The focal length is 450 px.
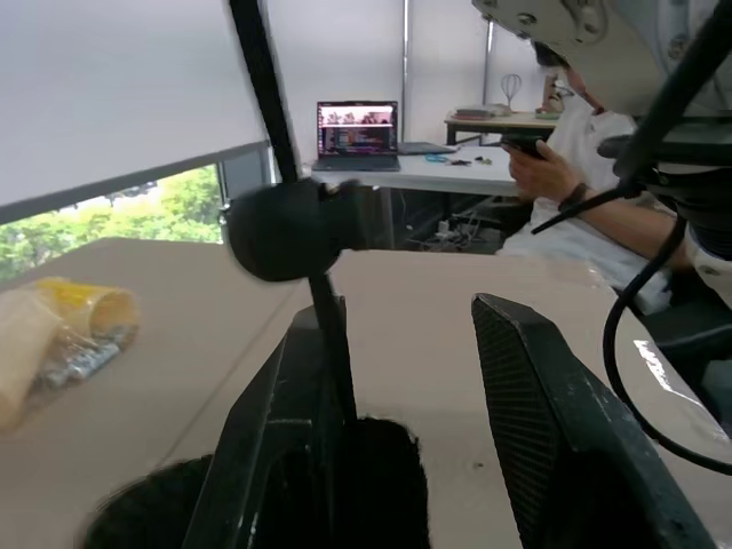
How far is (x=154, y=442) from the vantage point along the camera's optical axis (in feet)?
0.976

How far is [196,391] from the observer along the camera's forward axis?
34.8 centimetres

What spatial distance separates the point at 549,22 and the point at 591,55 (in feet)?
0.073

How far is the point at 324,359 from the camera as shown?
0.238 feet

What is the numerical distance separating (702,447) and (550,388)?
307mm

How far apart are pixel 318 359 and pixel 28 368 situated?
37.2 cm

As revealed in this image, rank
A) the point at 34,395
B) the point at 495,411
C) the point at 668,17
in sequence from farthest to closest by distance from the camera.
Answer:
the point at 34,395, the point at 668,17, the point at 495,411

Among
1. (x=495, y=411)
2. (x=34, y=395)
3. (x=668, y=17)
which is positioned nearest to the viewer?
(x=495, y=411)

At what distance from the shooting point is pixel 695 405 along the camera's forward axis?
33.3cm

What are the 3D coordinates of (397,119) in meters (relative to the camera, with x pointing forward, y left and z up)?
(1.552, -0.106, 0.545)

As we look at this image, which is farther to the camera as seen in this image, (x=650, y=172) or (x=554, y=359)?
(x=650, y=172)

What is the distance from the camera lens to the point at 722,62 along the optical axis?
0.332 feet

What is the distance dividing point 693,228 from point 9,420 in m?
0.436

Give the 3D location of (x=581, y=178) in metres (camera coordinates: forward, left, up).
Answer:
(0.933, -0.448, 0.205)

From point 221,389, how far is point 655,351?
0.378 metres

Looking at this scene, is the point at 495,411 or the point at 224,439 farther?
the point at 495,411

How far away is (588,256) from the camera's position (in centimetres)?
87.4

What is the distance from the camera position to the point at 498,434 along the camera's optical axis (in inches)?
3.37

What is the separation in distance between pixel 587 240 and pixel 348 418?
92.2 cm

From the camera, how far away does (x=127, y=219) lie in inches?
44.46

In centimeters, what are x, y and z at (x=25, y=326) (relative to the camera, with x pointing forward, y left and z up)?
(35.7, 27.5, -4.0)

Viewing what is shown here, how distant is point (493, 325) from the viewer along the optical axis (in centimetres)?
8.9

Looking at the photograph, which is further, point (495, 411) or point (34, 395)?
point (34, 395)
